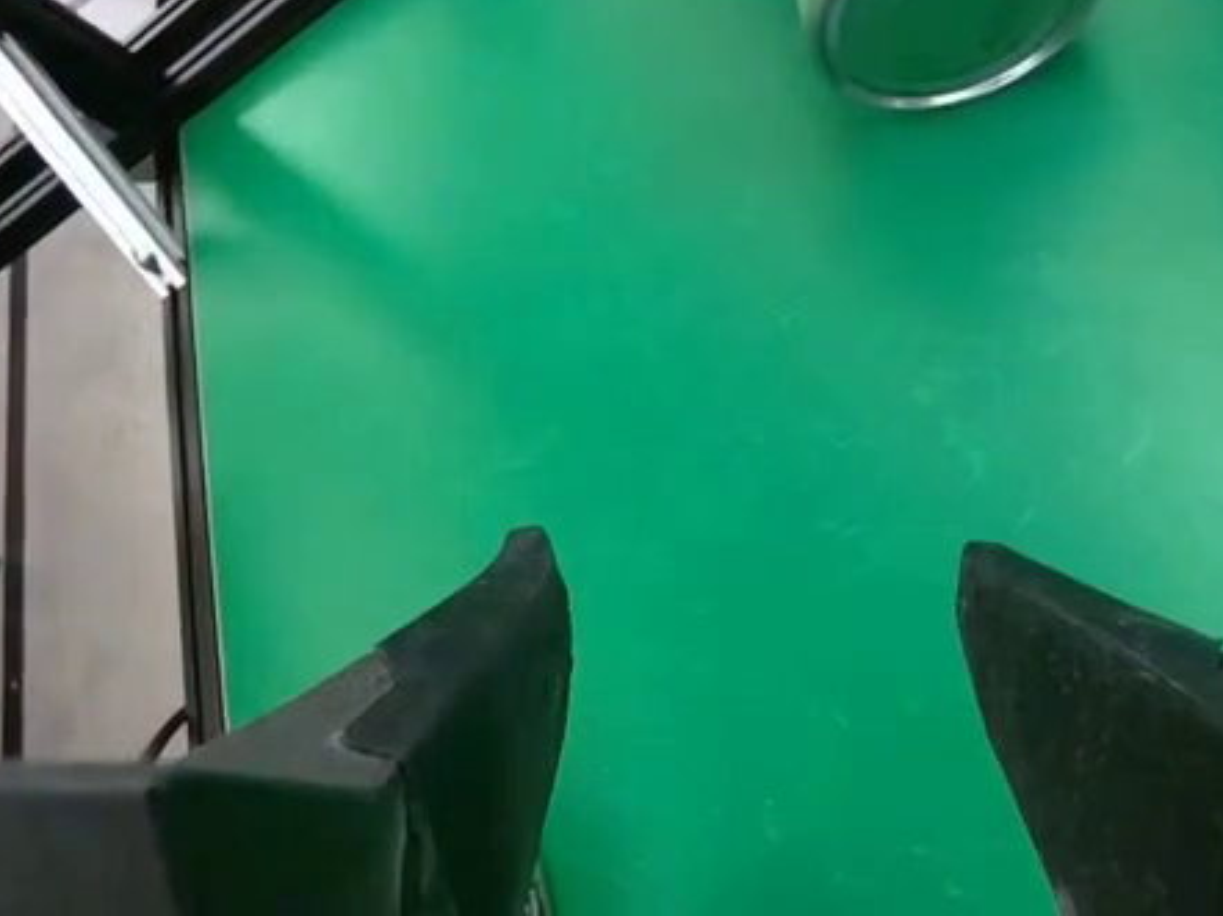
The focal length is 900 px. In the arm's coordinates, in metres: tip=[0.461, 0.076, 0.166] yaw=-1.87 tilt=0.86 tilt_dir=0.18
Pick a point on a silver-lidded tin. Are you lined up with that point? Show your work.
Silver-lidded tin: pixel (942, 1)
Spot straight below the gripper: (1004, 687)
Error right in the picture ≈ 0.014 m (as if seen from straight overhead; perspective puts the point's pixel left of the landing spot)
Error up in the picture ≈ 0.184 m
Picture right, in the arm's axes = (cos(yaw), sin(yaw)) = (cos(-1.87), sin(-1.87)) = (-0.295, -0.956)
Picture up, in the arm's axes = (-sin(yaw), cos(yaw)) = (0.956, -0.295)
Move = error right × picture right + error up × picture up = 0.014 × (-0.295, -0.956) + 0.184 × (0.956, -0.295) = (0.172, -0.068) m
New position = tip + move = (0.461, 0.076) + (0.172, -0.068) = (0.633, 0.008) m
Distance to move = √(0.172² + (-0.068)²) = 0.185 m
Lined up (within 0.02 m)? 0.185 ≥ 0.02, so no
